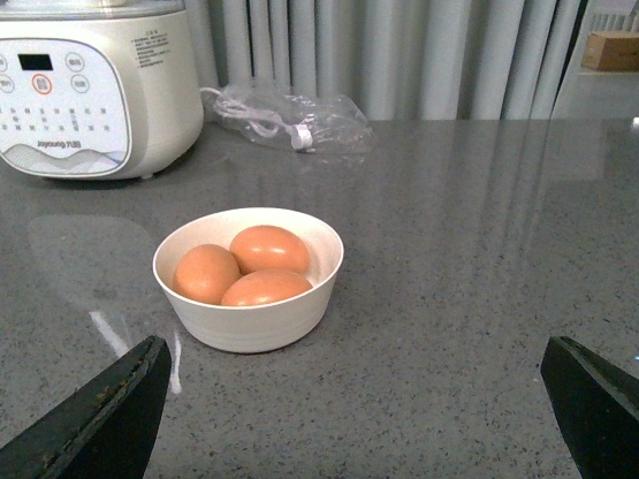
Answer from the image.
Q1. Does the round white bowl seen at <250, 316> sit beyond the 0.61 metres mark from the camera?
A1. nope

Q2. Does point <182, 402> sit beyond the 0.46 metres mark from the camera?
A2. nope

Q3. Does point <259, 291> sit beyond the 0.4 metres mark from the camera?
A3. nope

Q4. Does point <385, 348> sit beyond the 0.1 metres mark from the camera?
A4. yep

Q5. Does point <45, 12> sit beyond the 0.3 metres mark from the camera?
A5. yep

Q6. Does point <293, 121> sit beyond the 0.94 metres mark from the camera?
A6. nope

